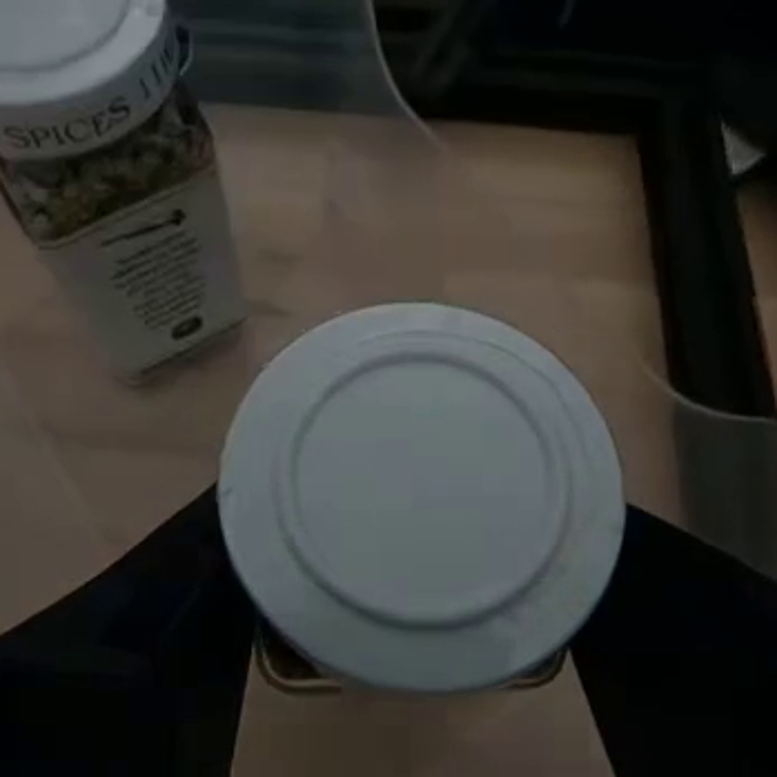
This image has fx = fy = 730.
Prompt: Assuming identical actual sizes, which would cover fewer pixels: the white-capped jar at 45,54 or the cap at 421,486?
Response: The white-capped jar

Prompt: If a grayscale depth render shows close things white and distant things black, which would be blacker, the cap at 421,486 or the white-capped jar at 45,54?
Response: The white-capped jar

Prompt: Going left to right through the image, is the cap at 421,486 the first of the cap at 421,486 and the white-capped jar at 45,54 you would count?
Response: No

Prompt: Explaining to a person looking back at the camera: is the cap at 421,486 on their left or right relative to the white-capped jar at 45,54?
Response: Left

